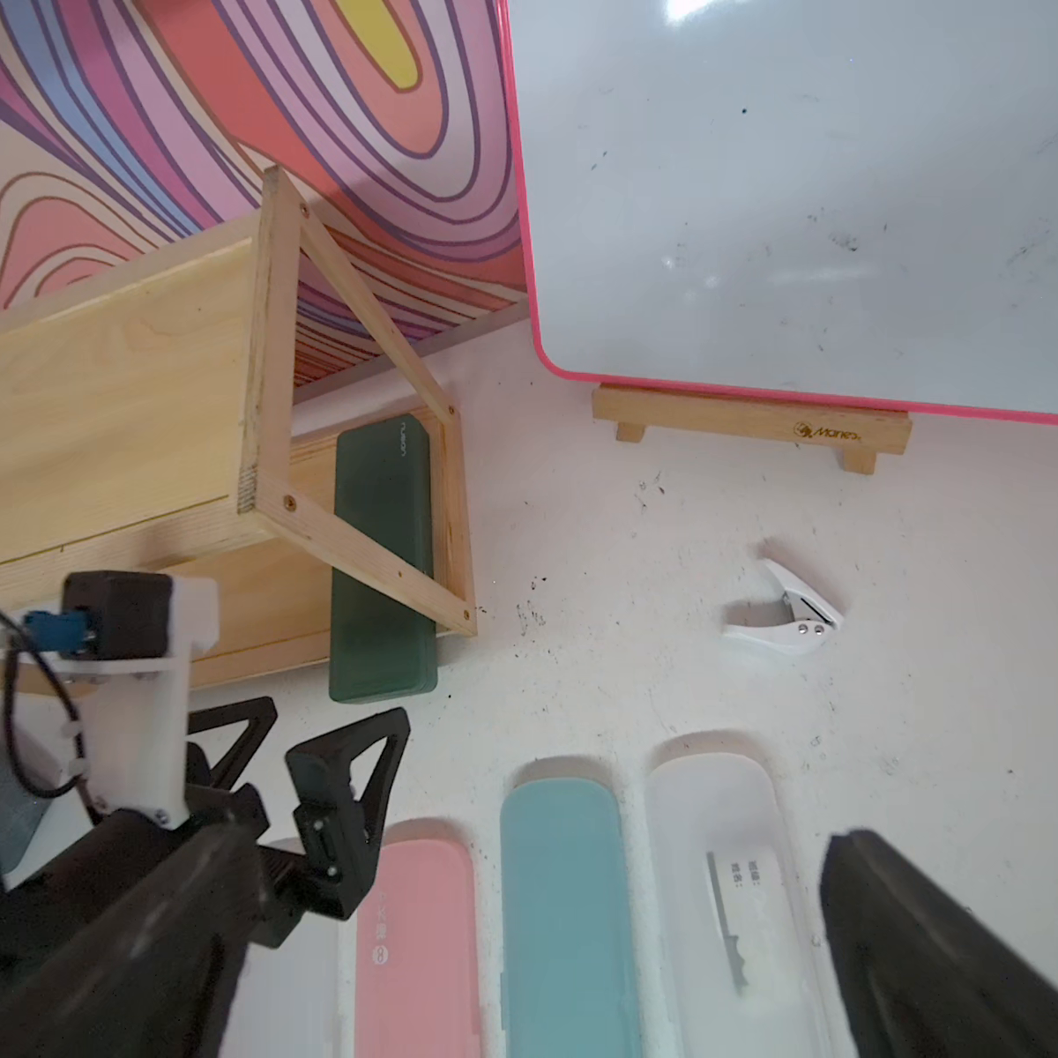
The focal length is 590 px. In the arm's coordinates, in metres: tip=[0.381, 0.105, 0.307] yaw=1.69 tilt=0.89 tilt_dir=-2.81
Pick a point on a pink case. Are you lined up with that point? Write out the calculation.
Pink case: at (414, 979)
Where the gripper would land if it went straight down: (675, 817)
Gap right in the image ≈ -0.161 m
Gap up in the image ≈ -0.085 m
Image right, in the arm's axes = (cos(yaw), sin(yaw)) = (cos(1.69), sin(1.69)) = (-0.119, 0.993)
Image up, in the arm's axes = (-sin(yaw), cos(yaw)) = (-0.993, -0.119)
Move = gap right * image right + gap up * image up = -0.161 * (-0.119, 0.993) + (-0.085) * (-0.993, -0.119) = (0.104, -0.150) m
Target = tip + move = (0.381, 0.105) + (0.104, -0.150) = (0.485, -0.045) m
Distance to move = sqrt(0.104^2 + (-0.150)^2) = 0.183 m
Lined up (within 0.02 m)? 0.183 >= 0.02, so no
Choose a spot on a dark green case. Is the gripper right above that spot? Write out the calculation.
Dark green case: at (379, 633)
Where the gripper would land if it went straight down: (675, 817)
Gap right in the image ≈ -0.187 m
Gap up in the image ≈ 0.105 m
Image right, in the arm's axes = (cos(yaw), sin(yaw)) = (cos(1.69), sin(1.69)) = (-0.119, 0.993)
Image up, in the arm's axes = (-sin(yaw), cos(yaw)) = (-0.993, -0.119)
Move = gap right * image right + gap up * image up = -0.187 * (-0.119, 0.993) + 0.105 * (-0.993, -0.119) = (-0.082, -0.198) m
Target = tip + move = (0.381, 0.105) + (-0.082, -0.198) = (0.299, -0.093) m
Distance to move = sqrt((-0.082)^2 + (-0.198)^2) = 0.214 m
Lined up (within 0.02 m)? 0.214 >= 0.02, so no
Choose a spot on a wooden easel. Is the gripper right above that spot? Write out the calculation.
Wooden easel: at (861, 431)
Where the gripper would land if it went straight down: (675, 817)
Gap right in the image ≈ 0.127 m
Gap up in the image ≈ 0.197 m
Image right, in the arm's axes = (cos(yaw), sin(yaw)) = (cos(1.69), sin(1.69)) = (-0.119, 0.993)
Image up, in the arm's axes = (-sin(yaw), cos(yaw)) = (-0.993, -0.119)
Move = gap right * image right + gap up * image up = 0.127 * (-0.119, 0.993) + 0.197 * (-0.993, -0.119) = (-0.211, 0.103) m
Target = tip + move = (0.381, 0.105) + (-0.211, 0.103) = (0.170, 0.208) m
Distance to move = sqrt((-0.211)^2 + 0.103^2) = 0.235 m
Lined up (within 0.02 m)? 0.235 >= 0.02, so no
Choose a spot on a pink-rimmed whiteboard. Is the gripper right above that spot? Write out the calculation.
Pink-rimmed whiteboard: at (926, 207)
Where the gripper would land if it went straight down: (675, 817)
Gap right in the image ≈ 0.151 m
Gap up in the image ≈ 0.262 m
Image right, in the arm's axes = (cos(yaw), sin(yaw)) = (cos(1.69), sin(1.69)) = (-0.119, 0.993)
Image up, in the arm's axes = (-sin(yaw), cos(yaw)) = (-0.993, -0.119)
Move = gap right * image right + gap up * image up = 0.151 * (-0.119, 0.993) + 0.262 * (-0.993, -0.119) = (-0.278, 0.119) m
Target = tip + move = (0.381, 0.105) + (-0.278, 0.119) = (0.103, 0.224) m
Distance to move = sqrt((-0.278)^2 + 0.119^2) = 0.302 m
Lined up (within 0.02 m)? 0.302 >= 0.02, so no
